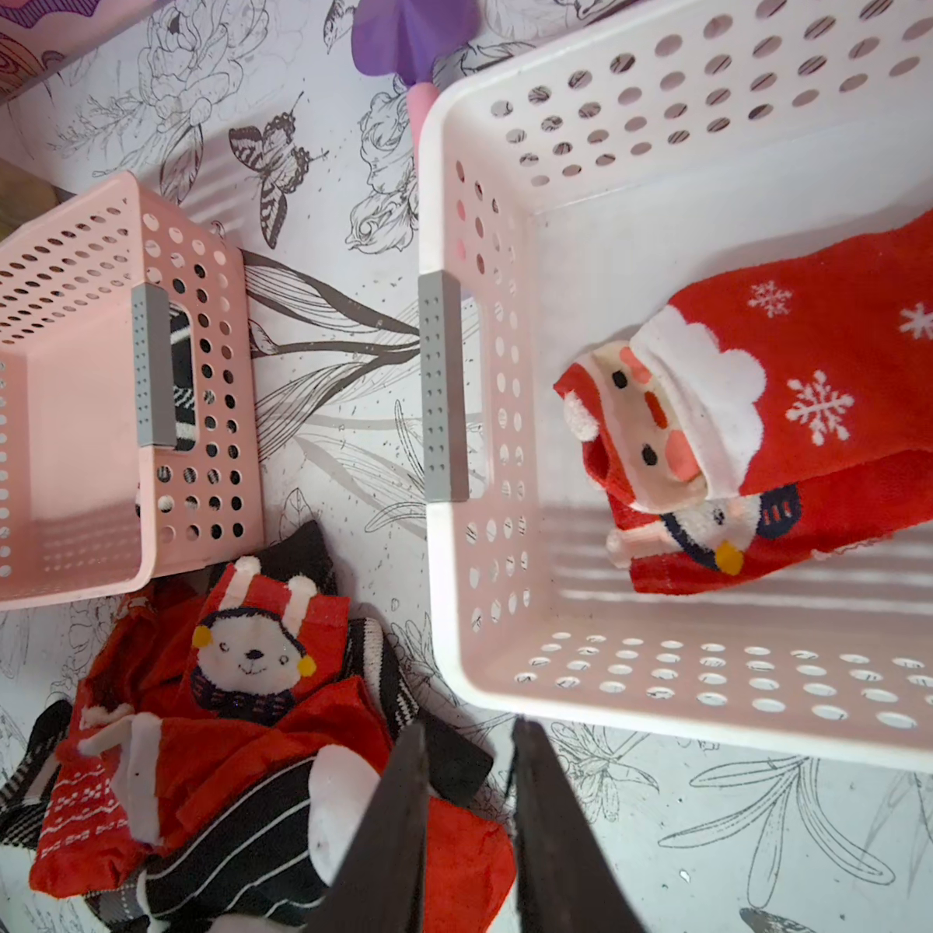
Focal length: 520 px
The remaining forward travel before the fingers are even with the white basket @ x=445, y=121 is 6.5 inches.
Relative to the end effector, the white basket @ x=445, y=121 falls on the left.
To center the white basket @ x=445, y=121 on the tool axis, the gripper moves 0.4 inches left and 4.1 inches up.
